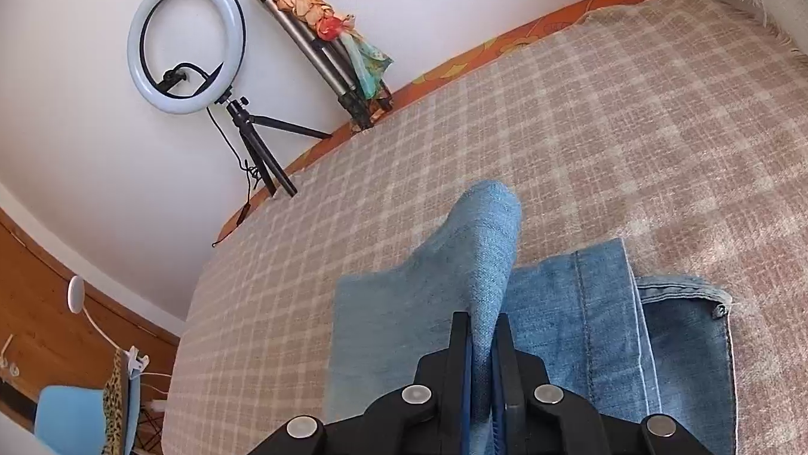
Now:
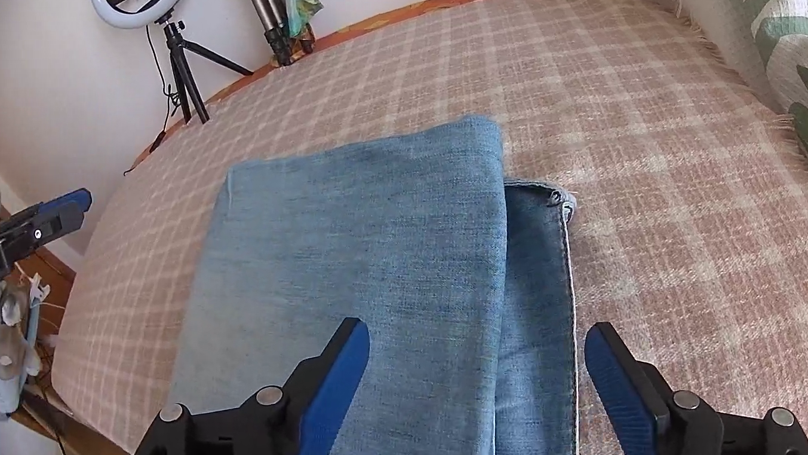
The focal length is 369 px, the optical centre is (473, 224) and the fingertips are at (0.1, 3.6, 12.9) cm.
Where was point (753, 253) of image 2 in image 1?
out of view
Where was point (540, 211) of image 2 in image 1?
[705, 324]
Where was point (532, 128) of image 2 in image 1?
[665, 198]
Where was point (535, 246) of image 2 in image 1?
[700, 355]
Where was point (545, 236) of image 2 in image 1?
[711, 348]
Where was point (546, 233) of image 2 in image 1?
[712, 346]
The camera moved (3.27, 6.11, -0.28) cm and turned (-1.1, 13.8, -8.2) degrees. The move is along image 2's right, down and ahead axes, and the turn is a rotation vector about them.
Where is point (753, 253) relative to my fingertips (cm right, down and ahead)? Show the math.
Match in image 1: out of view, so can't triangulate
Estimated depth: about 16.3 cm
Right of the camera: about 15.9 cm
Down from the camera: about 1.6 cm
From the fingertips = (right, down, depth) - fingertips = (15.9, 1.6, 16.3) - (0.1, 3.6, 12.9) = (15.8, -2.0, 3.4) cm
Between the fingers? no
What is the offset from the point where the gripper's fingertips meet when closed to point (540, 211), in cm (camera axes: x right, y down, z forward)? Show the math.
Match in image 1: (705, 324)
Lens distortion: too large to triangulate
Estimated depth: about 17.0 cm
Right of the camera = (x - centre x) * depth / focal length = (540 - 473) * 17.0 / 369 = 3.1 cm
Down from the camera = (y - centre y) * depth / focal length = (211 - 224) * 17.0 / 369 = -0.6 cm
From the fingertips = (right, down, depth) - fingertips = (3.1, -0.6, 17.0) - (0.1, 3.6, 12.9) = (3.0, -4.2, 4.1) cm
Between the fingers? no
